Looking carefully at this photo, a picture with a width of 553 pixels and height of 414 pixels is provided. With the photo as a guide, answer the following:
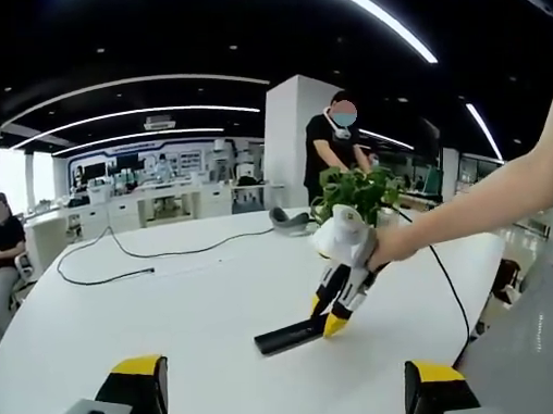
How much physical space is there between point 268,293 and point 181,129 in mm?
6055

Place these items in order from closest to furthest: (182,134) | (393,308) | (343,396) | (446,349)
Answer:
1. (343,396)
2. (446,349)
3. (393,308)
4. (182,134)

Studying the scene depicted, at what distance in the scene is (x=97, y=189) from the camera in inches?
84.40

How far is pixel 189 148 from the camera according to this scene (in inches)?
229.11

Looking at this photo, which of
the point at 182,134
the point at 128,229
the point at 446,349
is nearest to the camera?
the point at 446,349

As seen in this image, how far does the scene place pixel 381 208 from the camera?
748 mm

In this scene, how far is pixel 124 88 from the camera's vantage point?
9.673 feet

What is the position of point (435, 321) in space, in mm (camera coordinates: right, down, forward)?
(313, 210, 329)

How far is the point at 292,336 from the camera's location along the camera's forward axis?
0.315 metres

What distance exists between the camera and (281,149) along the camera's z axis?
347.2 centimetres

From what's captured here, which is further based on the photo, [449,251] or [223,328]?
[449,251]

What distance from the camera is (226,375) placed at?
0.807 feet

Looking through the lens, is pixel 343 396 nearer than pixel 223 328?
Yes

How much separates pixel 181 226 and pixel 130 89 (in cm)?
368.7

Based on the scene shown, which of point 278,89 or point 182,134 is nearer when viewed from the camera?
point 278,89

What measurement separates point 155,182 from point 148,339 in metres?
5.001

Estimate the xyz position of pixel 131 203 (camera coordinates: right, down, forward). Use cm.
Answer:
(-162.2, -10.8, 222.0)

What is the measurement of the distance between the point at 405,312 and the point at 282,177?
3.169m

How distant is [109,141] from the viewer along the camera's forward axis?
4860 millimetres

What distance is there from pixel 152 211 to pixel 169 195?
192.4 centimetres

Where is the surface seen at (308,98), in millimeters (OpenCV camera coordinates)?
(435, -1611, 3089)

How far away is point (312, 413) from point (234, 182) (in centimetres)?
295.8

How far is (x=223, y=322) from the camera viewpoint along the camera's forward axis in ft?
1.200
